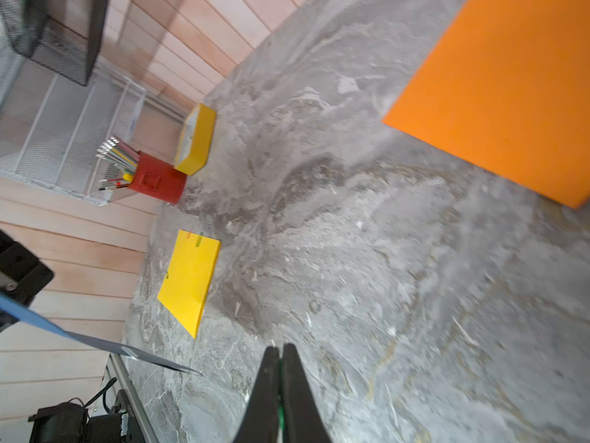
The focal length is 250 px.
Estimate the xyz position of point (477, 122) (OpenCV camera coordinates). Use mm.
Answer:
(135, -69, 191)

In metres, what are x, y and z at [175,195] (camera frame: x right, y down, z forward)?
(-0.315, -0.063, 0.634)

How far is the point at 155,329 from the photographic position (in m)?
0.53

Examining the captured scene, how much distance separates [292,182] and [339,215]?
0.10 m

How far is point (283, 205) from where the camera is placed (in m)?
0.33

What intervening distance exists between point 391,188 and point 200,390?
1.172ft

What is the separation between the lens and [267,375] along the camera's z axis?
0.252ft

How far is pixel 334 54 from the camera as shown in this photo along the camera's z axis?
33.8 centimetres

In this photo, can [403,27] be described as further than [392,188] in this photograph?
Yes

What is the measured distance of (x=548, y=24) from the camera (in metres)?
0.18

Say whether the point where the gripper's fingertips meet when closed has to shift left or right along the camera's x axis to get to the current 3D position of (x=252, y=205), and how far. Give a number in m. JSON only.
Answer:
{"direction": "left", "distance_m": 0.065}

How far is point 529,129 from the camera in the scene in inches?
6.59

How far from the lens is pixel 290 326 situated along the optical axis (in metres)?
0.27

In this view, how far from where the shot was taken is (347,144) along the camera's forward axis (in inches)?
10.91

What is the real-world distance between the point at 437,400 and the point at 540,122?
0.581ft

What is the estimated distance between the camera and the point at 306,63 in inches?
15.12

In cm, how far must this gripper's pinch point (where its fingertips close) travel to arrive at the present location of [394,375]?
12.9

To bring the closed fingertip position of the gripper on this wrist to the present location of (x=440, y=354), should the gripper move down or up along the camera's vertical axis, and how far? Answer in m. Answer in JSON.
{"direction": "down", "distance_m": 0.032}

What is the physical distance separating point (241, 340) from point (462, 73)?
1.135 ft

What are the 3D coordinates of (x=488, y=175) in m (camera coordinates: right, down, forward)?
(0.133, -0.029, 0.177)

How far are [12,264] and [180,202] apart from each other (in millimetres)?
427

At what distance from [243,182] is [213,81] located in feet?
1.31

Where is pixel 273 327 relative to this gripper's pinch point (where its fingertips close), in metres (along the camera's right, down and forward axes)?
(-0.022, 0.064, 0.188)

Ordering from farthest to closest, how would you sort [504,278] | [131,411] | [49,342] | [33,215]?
[49,342], [33,215], [131,411], [504,278]

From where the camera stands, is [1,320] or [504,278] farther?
[1,320]

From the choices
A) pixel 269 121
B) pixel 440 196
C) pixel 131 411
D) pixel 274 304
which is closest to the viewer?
pixel 440 196

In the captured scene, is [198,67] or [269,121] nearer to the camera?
[269,121]
